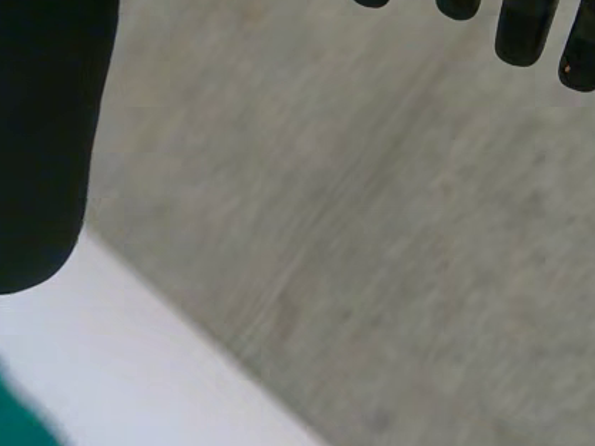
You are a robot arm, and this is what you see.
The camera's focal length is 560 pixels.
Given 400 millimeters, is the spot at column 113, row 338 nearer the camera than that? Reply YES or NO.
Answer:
NO
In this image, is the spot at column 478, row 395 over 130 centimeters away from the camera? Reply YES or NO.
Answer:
NO
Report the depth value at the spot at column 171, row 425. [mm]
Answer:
615 millimeters
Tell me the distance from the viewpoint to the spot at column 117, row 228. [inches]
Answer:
33.8 inches
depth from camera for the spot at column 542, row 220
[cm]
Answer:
62.9 centimeters
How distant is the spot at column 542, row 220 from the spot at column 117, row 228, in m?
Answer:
0.594 meters
